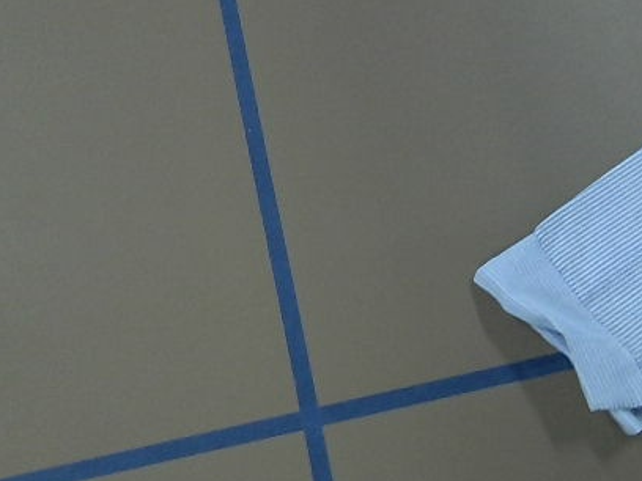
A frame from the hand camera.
The actual distance between the spot at (5, 242) and the spot at (153, 280) is close to 3 in.
A string stretched from the spot at (172, 85) to the spot at (405, 367) would measure 8 in.
The range from the camera to the spot at (405, 367) is 15 in.
In the real scene, the spot at (394, 54) and the spot at (428, 418) are separated by 8 in, point to point.
The estimated depth of the spot at (428, 418) from the camera is 15 in.
The camera sees the spot at (172, 85) at a depth of 17 in.
